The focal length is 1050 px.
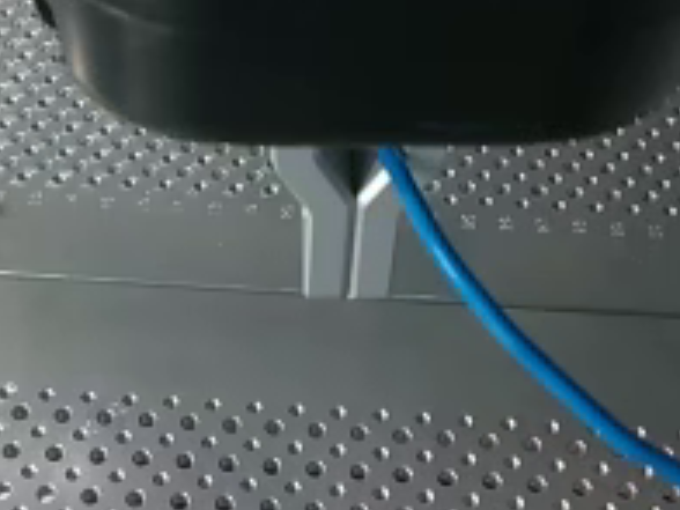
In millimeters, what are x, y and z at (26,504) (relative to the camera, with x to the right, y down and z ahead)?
(-139, 111, 461)

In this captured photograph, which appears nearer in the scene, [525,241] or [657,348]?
[657,348]

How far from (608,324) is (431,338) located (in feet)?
0.298

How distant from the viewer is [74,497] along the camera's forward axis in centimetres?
46.6

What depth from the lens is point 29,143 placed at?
597 millimetres

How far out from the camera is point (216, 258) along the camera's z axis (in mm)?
555

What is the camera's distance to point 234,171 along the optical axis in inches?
23.38

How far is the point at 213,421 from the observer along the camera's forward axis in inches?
19.46

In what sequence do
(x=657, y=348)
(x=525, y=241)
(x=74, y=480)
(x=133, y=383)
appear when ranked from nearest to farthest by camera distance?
1. (x=74, y=480)
2. (x=133, y=383)
3. (x=657, y=348)
4. (x=525, y=241)

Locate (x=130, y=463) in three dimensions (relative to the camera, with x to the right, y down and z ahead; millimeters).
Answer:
(-96, 95, 478)

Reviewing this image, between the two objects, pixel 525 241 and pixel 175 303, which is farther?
pixel 525 241

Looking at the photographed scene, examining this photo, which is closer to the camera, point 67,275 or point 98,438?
point 98,438

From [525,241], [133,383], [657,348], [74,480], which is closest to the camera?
[74,480]

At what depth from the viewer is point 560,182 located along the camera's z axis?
605 mm

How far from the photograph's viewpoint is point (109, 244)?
556mm

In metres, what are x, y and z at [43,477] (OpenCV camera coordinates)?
(-0.134, 0.101, 0.471)

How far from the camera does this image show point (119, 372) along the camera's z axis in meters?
0.507

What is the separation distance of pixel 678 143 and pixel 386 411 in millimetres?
256

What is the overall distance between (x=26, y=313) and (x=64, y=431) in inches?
2.85

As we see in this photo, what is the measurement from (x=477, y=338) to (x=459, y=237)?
6.5 cm

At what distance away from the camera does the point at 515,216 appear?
0.587 meters

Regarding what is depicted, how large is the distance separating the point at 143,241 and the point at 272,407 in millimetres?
122

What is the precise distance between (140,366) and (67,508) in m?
0.079
